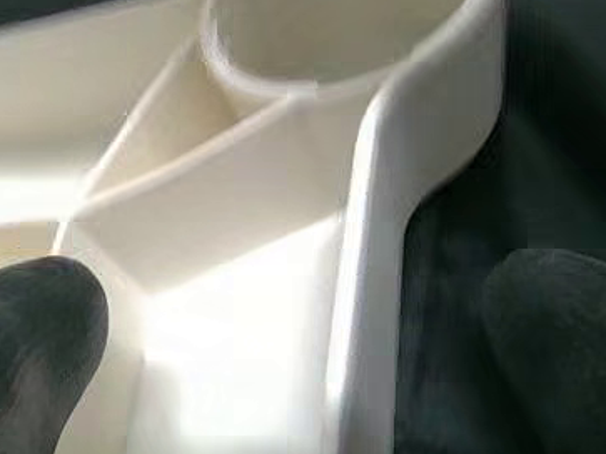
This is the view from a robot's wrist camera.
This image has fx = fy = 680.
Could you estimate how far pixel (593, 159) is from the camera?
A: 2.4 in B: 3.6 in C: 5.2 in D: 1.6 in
C
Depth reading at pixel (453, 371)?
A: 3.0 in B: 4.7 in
B
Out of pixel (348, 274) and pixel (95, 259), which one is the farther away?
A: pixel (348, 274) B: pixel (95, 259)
B
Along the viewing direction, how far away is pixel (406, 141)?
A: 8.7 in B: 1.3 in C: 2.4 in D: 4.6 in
D
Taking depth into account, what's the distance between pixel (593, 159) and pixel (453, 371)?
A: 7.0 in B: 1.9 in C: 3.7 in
B
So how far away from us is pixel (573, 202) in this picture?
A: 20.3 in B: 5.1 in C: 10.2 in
B
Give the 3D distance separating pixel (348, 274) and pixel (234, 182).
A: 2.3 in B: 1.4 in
B
